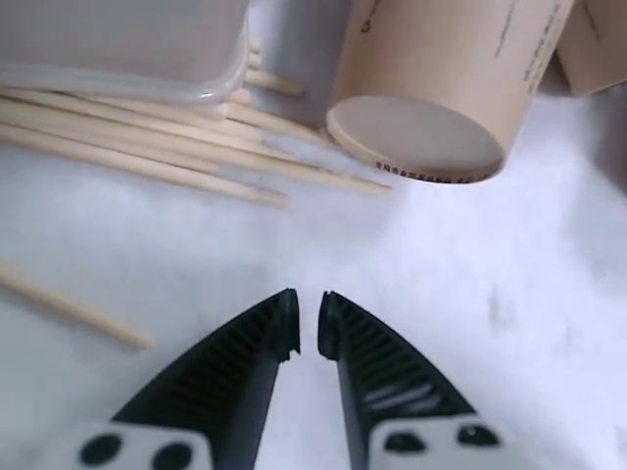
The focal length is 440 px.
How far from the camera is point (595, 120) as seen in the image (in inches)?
7.59

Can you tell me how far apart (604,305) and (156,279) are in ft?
0.566

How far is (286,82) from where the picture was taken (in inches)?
6.05

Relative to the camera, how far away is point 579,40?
0.537 feet

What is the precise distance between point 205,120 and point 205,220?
3.2 cm

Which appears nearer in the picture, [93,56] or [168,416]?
[168,416]

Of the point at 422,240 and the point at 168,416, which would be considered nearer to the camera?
the point at 168,416

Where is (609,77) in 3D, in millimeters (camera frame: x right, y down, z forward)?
(104, -57, 161)

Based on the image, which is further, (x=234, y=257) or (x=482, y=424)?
(x=234, y=257)

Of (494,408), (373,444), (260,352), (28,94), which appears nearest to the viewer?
(373,444)

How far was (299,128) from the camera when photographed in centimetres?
15.2

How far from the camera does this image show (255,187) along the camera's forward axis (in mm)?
147

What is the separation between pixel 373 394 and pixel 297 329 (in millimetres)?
43

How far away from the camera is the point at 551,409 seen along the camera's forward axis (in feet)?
0.547

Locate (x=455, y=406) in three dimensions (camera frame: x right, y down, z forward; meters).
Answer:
(0.025, 0.033, 0.085)

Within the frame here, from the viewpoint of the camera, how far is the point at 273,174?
0.150 meters

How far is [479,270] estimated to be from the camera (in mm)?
167

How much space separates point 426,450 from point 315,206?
0.311ft

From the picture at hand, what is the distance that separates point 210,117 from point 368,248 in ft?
0.226

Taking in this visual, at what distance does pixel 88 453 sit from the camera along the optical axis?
0.070 m

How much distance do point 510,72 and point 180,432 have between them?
10.7cm

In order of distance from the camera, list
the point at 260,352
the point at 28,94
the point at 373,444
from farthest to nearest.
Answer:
the point at 28,94 > the point at 260,352 > the point at 373,444

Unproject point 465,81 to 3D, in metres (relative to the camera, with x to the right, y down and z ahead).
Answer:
(0.033, -0.036, 0.104)
